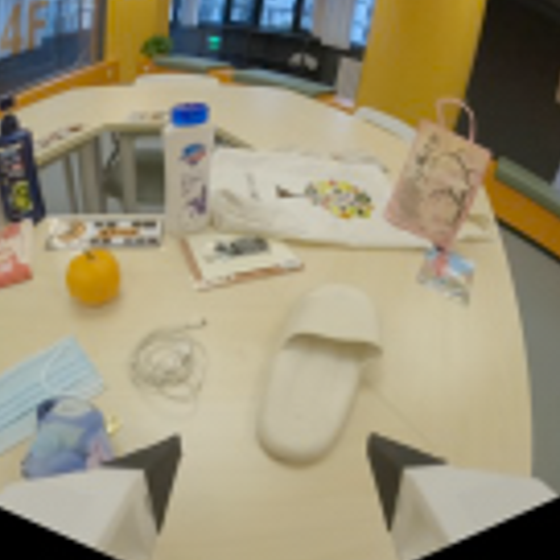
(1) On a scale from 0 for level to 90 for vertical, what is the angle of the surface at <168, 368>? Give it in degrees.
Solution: 2 deg
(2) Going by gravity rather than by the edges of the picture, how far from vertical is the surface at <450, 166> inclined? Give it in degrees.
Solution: 22 deg
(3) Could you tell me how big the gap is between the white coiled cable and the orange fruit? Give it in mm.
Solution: 63 mm
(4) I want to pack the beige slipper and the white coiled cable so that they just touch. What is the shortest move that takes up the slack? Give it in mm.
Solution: 69 mm
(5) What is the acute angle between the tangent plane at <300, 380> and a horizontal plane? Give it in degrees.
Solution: 4 deg
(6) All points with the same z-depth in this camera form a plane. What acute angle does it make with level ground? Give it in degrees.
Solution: 48 deg
